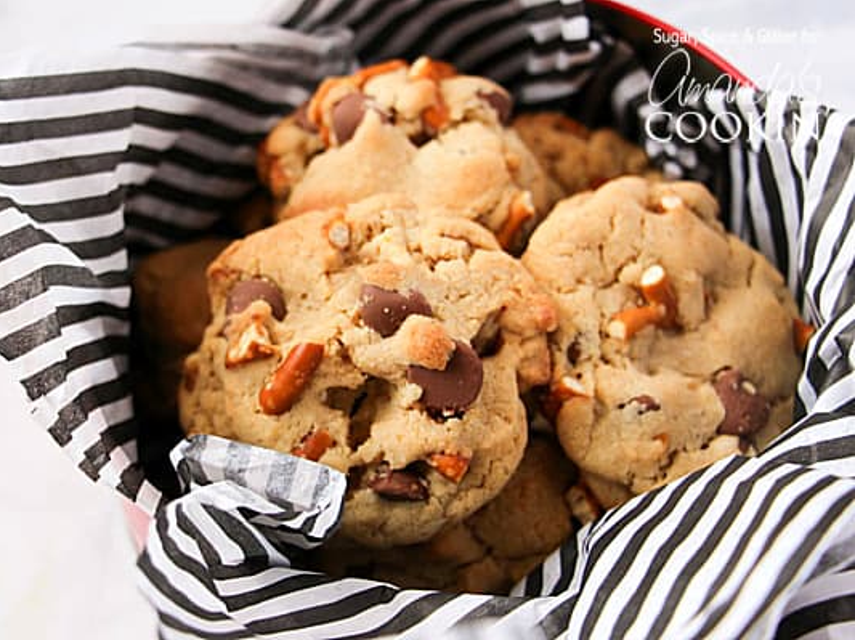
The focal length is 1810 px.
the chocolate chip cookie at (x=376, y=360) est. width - 2.5 inches
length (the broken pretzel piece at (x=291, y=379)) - 0.6 inches
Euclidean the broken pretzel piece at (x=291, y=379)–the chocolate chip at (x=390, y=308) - 0.9 inches
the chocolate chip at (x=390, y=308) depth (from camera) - 13.4 inches
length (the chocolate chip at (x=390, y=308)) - 0.5 inches
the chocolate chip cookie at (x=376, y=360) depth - 13.3 inches
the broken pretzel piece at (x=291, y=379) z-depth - 13.4 inches
